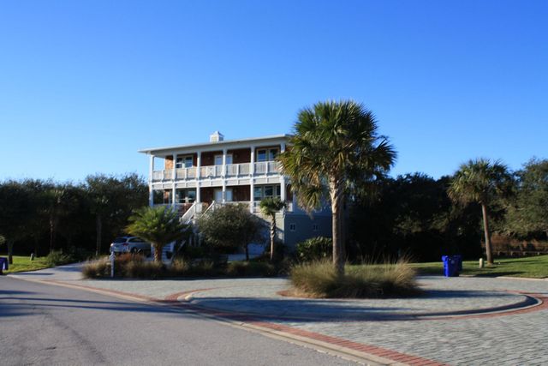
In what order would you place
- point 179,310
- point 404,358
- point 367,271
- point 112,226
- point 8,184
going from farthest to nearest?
point 112,226 > point 8,184 > point 367,271 > point 179,310 > point 404,358

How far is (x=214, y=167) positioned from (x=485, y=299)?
90.3ft

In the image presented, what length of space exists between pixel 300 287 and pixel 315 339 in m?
6.48

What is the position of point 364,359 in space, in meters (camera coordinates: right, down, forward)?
(1.28, 2.51, 7.23)

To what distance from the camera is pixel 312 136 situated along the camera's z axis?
17766 millimetres

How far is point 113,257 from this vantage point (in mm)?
23562

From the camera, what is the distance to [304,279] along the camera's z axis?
14898mm

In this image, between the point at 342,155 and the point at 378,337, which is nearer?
the point at 378,337

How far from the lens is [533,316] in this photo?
10844 millimetres

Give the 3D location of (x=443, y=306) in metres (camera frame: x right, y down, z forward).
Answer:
(3.98, 2.91, 12.00)

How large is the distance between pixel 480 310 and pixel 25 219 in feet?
96.9

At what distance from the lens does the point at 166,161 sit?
44.6 meters

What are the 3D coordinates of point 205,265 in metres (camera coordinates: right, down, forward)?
(-3.32, 3.96, 24.52)

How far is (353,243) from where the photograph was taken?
3656cm

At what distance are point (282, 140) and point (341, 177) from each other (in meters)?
17.6

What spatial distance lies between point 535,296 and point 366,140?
693 cm

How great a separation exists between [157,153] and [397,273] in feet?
102

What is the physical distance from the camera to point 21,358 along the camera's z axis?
7.12m

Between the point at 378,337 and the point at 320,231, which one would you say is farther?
the point at 320,231

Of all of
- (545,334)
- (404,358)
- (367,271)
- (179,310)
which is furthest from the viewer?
(367,271)

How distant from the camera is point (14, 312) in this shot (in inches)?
464

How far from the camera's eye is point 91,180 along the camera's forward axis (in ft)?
140

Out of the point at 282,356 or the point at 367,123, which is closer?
the point at 282,356
